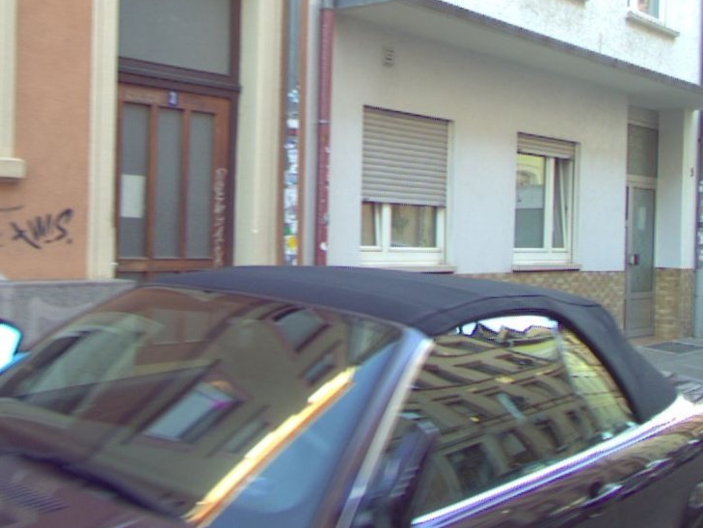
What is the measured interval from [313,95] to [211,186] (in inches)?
46.9

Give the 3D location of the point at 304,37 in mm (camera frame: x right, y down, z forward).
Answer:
(-390, -1770, 7844)

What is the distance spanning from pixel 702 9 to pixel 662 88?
221 centimetres

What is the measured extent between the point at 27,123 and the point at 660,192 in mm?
10859

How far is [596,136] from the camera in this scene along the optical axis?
12.1m

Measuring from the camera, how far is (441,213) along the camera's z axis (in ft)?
32.1

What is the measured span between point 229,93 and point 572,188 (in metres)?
5.80

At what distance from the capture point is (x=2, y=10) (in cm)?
556

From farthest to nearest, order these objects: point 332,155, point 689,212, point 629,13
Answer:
point 689,212
point 629,13
point 332,155

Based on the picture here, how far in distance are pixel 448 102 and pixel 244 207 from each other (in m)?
2.90

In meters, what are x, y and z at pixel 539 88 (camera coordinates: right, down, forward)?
(1.96, -1.84, 11.05)

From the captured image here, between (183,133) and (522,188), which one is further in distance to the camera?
(522,188)

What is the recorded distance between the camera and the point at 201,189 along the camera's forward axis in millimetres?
7448

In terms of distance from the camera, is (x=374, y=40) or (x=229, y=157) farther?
(x=374, y=40)

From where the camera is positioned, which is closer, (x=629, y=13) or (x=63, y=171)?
(x=63, y=171)

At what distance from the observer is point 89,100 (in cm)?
612

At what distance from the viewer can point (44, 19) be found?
19.0ft

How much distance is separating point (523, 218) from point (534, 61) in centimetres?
173

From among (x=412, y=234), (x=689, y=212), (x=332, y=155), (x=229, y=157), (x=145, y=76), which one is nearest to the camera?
(x=145, y=76)

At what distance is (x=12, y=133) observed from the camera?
565 centimetres

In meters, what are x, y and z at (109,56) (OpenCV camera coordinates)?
(-1.61, -1.35, 6.24)

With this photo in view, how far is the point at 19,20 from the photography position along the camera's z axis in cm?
564

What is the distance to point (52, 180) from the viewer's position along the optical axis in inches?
233
